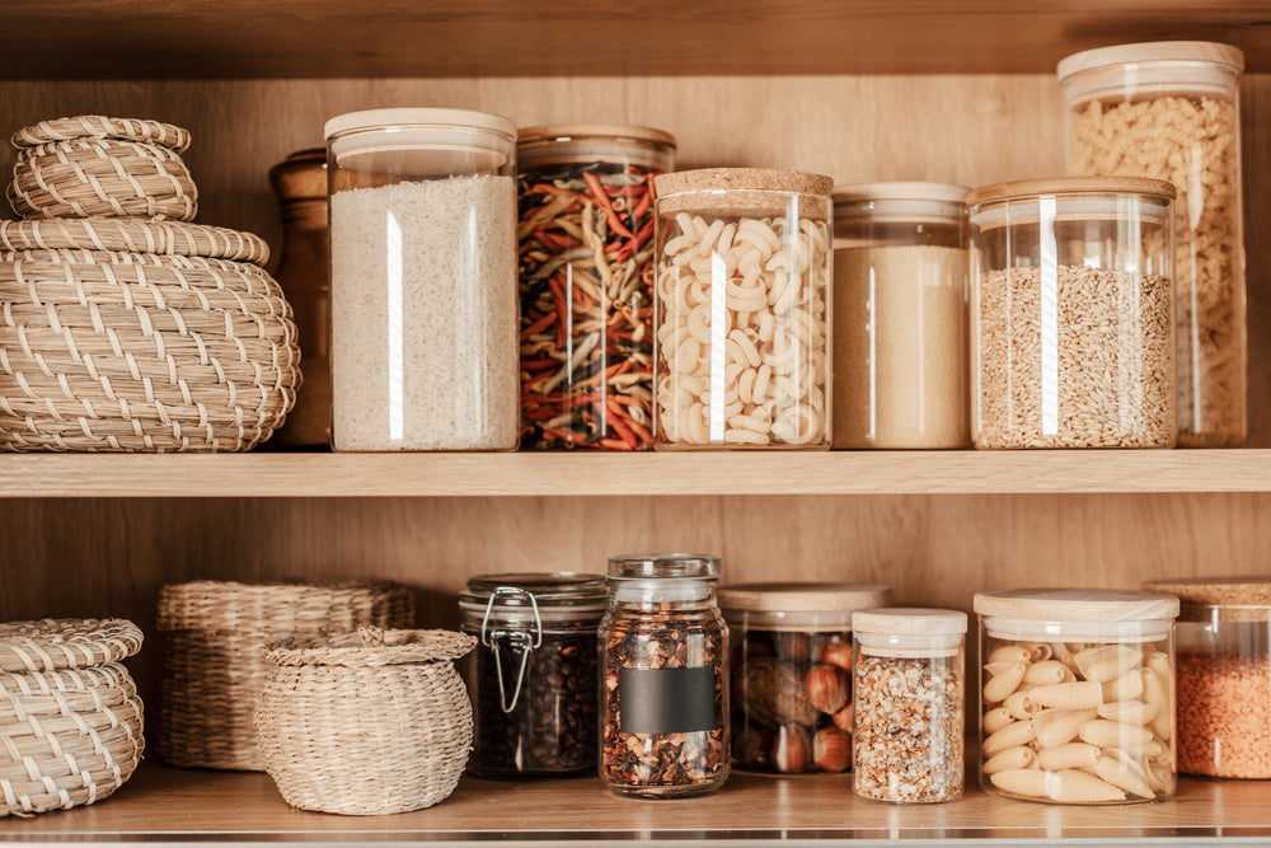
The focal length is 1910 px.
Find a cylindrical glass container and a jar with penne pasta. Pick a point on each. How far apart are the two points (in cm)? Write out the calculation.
Cylindrical glass container: pixel (1204, 170), depth ≈ 106.6 cm
Jar with penne pasta: pixel (742, 310), depth ≈ 100.6 cm
Difference in the image plane ≈ 27.3 cm
Depth difference = 106.6 - 100.6 = 6.0 cm
Straight-line distance = sqrt(difference in the image plane^2 + depth difference^2) = sqrt(27.3^2 + 6.0^2) = 28.0 cm
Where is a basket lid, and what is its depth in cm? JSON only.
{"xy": [371, 647], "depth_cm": 101.5}
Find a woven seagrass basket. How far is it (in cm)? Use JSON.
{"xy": [238, 660], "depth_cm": 108.7}
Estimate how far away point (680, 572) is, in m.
1.02
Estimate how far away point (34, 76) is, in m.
1.18
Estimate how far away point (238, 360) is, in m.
1.03
